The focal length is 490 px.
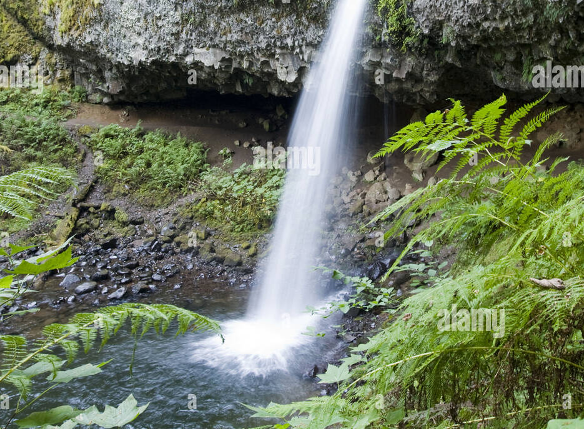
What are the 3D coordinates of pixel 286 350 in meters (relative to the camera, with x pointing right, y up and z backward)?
(-0.07, -1.59, -5.83)

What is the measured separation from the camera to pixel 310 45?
763 centimetres

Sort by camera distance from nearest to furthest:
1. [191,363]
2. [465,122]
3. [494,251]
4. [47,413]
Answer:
[47,413] → [465,122] → [494,251] → [191,363]

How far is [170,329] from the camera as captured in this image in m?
6.31

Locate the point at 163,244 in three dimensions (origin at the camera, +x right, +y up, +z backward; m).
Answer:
(-2.34, -0.54, -8.94)

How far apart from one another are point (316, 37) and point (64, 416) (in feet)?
23.1

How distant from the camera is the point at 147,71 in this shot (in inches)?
419

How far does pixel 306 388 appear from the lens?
4972 mm

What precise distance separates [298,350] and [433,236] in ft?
14.3

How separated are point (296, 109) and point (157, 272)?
4.59m

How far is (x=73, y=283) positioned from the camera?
25.5 ft

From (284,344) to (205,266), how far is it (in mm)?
2834

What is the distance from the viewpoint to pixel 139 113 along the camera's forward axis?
41.3 feet

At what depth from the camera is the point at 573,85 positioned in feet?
18.2

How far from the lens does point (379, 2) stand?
655cm

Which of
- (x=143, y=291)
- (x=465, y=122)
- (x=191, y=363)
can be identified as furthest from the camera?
(x=143, y=291)

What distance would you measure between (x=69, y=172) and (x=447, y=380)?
1698mm

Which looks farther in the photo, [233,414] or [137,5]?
[137,5]

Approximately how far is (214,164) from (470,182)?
9.38 meters

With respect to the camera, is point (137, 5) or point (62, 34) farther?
point (62, 34)

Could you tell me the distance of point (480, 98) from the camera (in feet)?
25.2

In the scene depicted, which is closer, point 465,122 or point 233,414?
point 465,122

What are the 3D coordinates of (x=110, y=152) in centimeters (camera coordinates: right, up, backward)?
(-421, 143, -1118)
